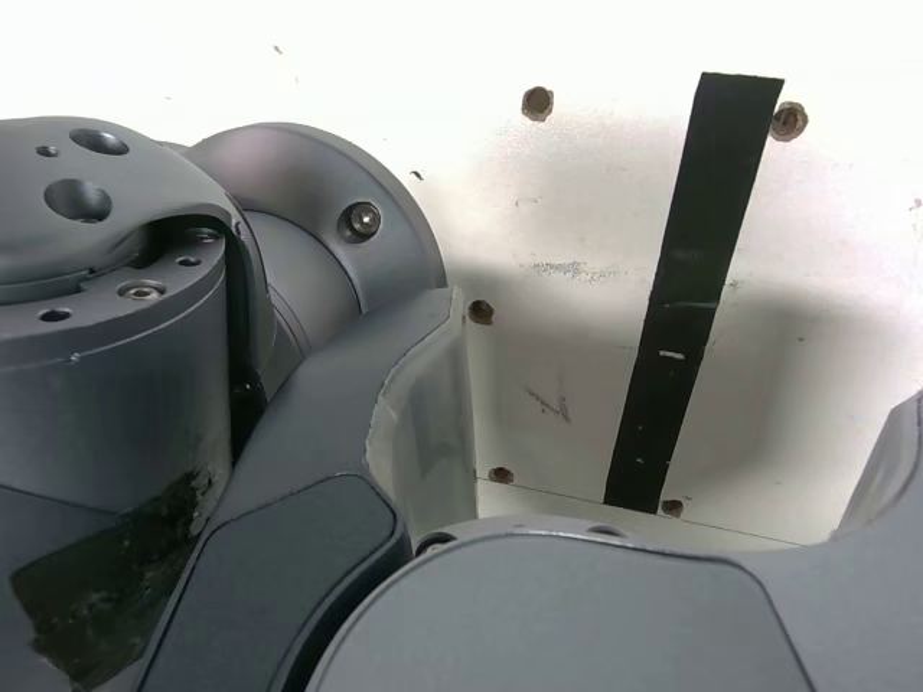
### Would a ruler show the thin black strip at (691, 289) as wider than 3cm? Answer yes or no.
no

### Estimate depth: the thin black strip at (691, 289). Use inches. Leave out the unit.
6.6

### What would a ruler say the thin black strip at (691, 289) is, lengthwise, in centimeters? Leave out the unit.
14.9

